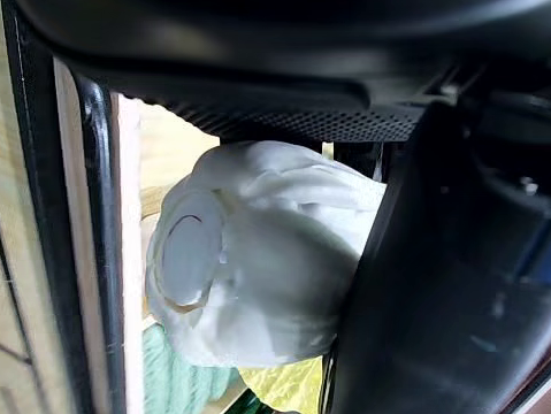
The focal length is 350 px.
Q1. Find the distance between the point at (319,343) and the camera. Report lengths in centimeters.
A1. Approximately 7.1 cm.

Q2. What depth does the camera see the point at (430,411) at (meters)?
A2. Approximately 0.058 m.

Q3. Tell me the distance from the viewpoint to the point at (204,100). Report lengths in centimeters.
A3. Approximately 6.6 cm.

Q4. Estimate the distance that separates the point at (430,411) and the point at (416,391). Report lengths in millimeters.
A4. Approximately 6 mm.

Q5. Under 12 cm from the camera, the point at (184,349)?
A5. Yes.

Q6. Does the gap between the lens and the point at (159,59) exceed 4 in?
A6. No.

